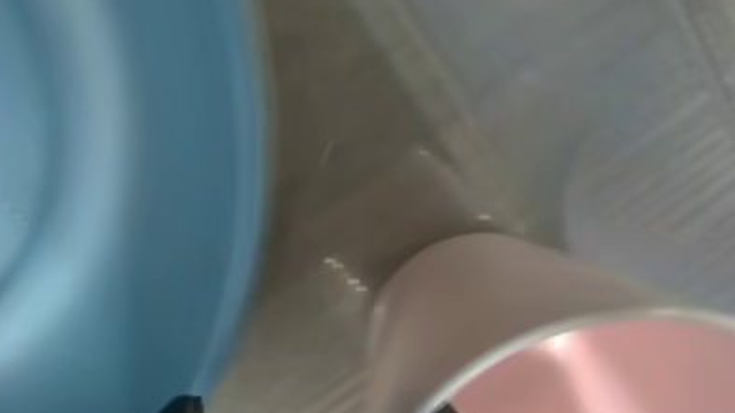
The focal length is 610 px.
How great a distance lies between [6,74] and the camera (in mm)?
128

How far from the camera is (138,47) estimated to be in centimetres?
11.8

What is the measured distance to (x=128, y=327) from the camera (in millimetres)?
130

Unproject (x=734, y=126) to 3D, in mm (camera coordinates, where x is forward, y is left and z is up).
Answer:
(180, -102, 22)

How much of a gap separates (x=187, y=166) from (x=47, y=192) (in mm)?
43

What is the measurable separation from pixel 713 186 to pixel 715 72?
1.28 inches

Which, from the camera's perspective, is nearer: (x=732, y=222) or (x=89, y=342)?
(x=89, y=342)

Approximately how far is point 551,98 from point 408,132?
1.58 inches

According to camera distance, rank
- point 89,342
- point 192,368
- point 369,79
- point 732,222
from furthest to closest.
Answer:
point 732,222 > point 369,79 > point 89,342 > point 192,368

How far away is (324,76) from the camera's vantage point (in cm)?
16.0

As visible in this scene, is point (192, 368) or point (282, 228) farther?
point (282, 228)

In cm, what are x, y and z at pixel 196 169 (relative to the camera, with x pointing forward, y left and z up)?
(11.7, 3.4, 0.7)

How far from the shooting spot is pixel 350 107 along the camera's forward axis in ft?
0.535

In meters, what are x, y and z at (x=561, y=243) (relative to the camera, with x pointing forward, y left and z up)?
(0.181, -0.055, -0.011)

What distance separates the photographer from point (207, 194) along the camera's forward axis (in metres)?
0.116

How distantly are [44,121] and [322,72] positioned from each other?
0.069m

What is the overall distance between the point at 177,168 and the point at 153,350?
0.126 ft

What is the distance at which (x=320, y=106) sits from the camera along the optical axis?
162mm

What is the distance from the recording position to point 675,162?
0.180 m

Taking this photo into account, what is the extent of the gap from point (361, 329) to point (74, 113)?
0.321ft

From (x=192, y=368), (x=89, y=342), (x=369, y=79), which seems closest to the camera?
(x=192, y=368)

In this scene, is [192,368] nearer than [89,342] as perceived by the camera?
Yes

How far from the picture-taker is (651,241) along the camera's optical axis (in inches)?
7.29
